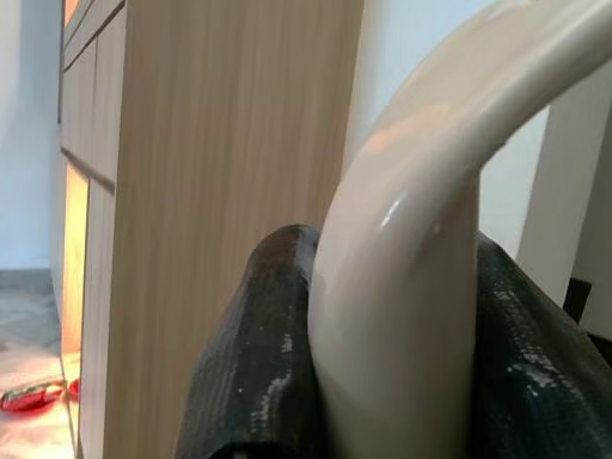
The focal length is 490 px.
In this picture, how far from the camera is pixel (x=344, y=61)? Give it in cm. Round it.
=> 96
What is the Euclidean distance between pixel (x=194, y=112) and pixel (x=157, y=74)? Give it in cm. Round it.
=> 8
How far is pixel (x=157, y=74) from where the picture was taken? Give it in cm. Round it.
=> 80
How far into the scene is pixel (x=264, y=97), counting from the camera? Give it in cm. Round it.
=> 88
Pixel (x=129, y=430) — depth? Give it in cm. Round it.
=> 90
